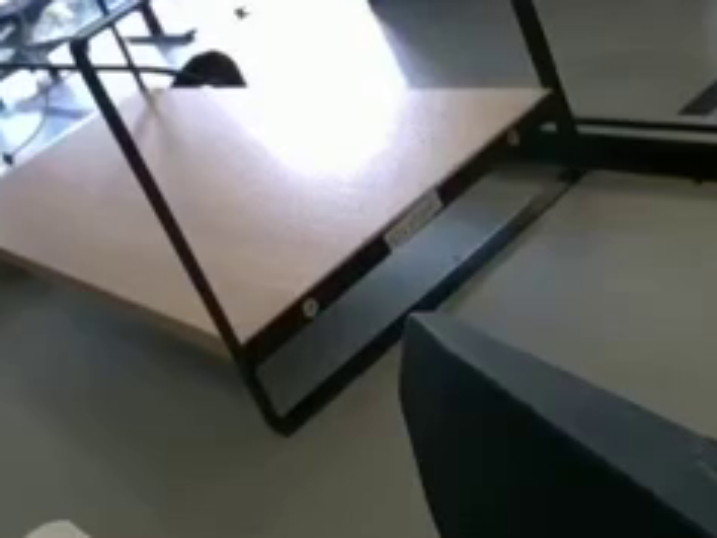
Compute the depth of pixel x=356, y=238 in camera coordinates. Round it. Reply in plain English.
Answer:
Depth: 43 cm.
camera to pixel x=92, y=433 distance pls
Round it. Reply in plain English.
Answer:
About 47 cm.
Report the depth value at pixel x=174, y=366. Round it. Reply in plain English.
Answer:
50 cm or so.
